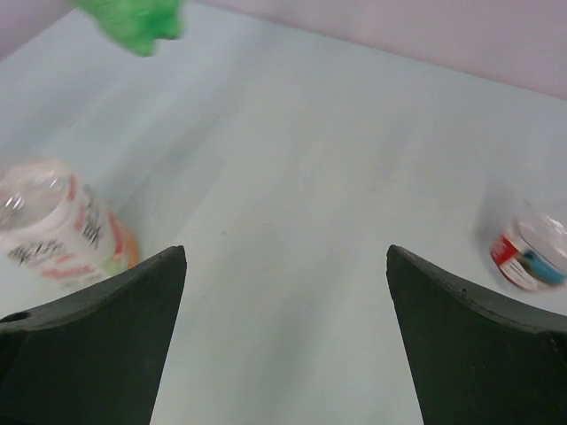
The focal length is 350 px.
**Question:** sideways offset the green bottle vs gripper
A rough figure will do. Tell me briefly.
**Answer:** Something like 0.11 m left.

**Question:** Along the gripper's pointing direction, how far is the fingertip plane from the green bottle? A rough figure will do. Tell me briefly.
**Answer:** 0.18 m ahead.

